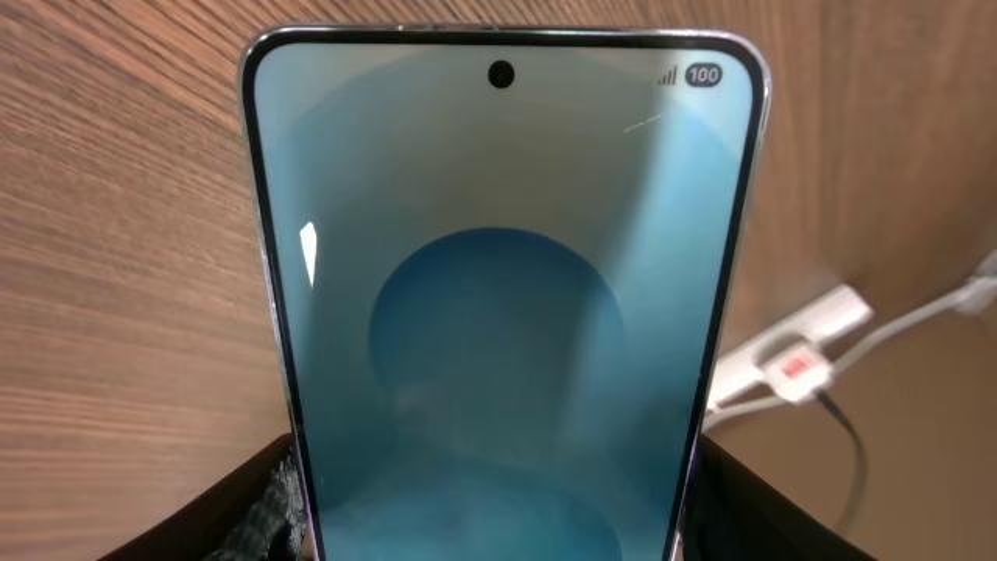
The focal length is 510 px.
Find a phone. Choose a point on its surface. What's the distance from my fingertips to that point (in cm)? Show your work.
Where the fingertips would meet: at (494, 460), depth ≈ 9.5 cm
Phone: at (503, 169), depth ≈ 7.0 cm
Forward = object depth - fingertip depth = 7.0 - 9.5 = -2.5 cm
Right of the fingertips ≈ 0.2 cm
Down from the fingertips ≈ -4.9 cm
Total distance = √(forward² + right² + down²) = √((-2.5)² + 0.2² + (-4.9)²) = 5.5 cm
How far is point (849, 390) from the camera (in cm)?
73.7
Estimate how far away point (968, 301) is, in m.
0.644
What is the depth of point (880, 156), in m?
0.272
